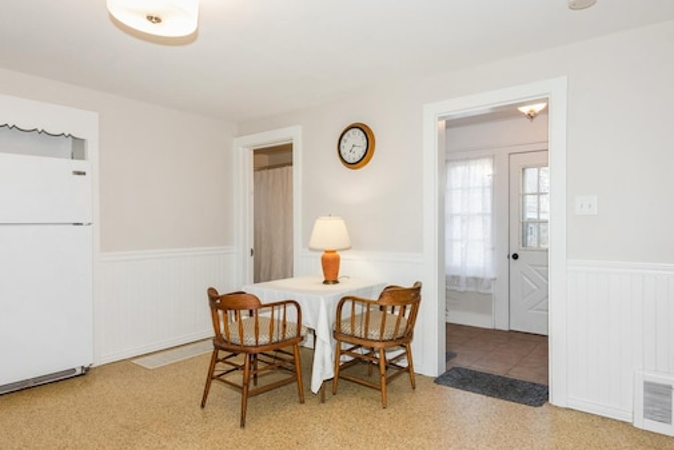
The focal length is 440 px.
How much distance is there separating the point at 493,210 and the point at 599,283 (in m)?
2.44

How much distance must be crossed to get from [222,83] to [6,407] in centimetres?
271

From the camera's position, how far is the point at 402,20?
8.27ft

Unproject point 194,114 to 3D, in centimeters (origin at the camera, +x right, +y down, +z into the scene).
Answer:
(-144, -112, 456)

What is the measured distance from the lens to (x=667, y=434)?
2372 mm

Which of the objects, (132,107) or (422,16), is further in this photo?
(132,107)

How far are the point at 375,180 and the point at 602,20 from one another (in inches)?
74.8

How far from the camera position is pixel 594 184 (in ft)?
8.78

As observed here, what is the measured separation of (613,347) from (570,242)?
2.22 feet

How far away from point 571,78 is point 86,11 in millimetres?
2845

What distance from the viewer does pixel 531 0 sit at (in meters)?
2.27

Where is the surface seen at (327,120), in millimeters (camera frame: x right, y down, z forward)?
(-81, -953, 4101)

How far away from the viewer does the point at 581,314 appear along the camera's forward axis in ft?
8.94

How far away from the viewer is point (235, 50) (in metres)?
2.95

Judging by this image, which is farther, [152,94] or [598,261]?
[152,94]

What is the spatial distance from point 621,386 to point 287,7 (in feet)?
9.50

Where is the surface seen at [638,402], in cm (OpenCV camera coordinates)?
(175, 103, 248)

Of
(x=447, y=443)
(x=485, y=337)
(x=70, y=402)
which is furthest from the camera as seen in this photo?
(x=485, y=337)

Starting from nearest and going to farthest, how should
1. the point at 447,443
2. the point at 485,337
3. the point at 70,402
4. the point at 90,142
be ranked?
the point at 447,443 < the point at 70,402 < the point at 90,142 < the point at 485,337

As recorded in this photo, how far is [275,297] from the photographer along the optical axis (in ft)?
10.5

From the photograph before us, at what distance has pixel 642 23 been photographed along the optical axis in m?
2.49

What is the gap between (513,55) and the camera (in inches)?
117

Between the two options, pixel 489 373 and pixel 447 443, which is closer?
pixel 447 443
